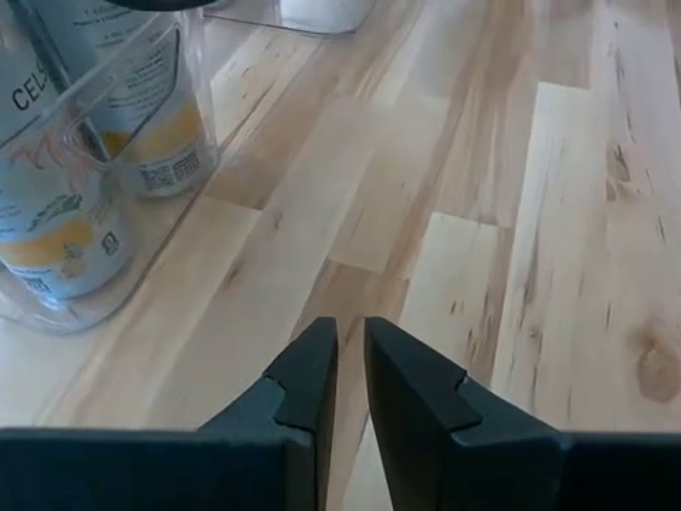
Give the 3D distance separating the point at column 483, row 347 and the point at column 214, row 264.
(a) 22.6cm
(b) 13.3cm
(b)
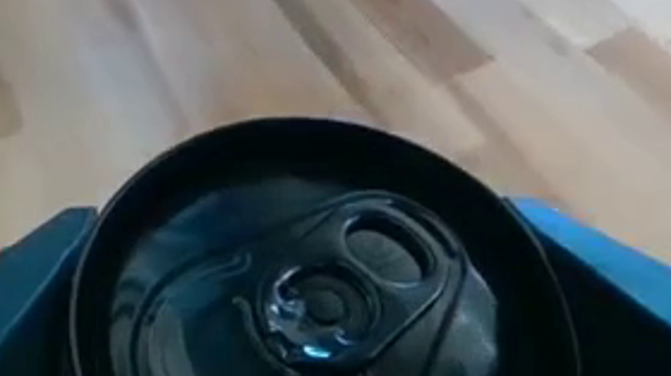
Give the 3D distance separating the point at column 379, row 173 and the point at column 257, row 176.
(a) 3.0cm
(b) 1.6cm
(b)
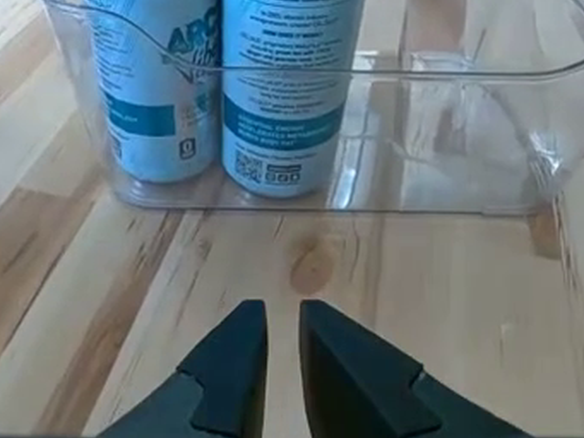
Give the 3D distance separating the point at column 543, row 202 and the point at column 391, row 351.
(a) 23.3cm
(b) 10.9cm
(a)
